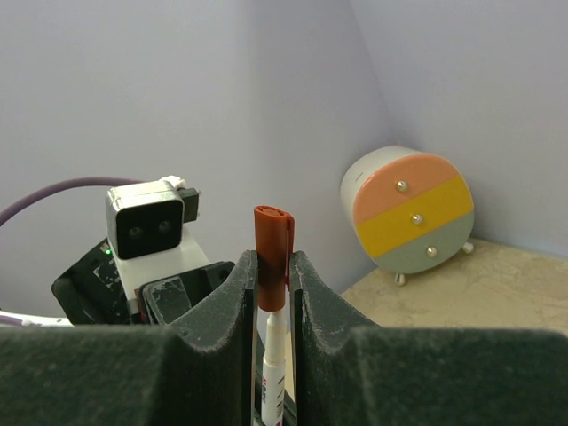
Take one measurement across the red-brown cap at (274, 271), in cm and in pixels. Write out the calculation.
Physical span ≈ 4.1 cm
Endpoints: (274, 208), (274, 311)
Span in the image = 311 − 208 = 103 px
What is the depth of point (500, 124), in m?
0.672
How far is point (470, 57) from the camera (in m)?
0.658
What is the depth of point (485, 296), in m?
0.677
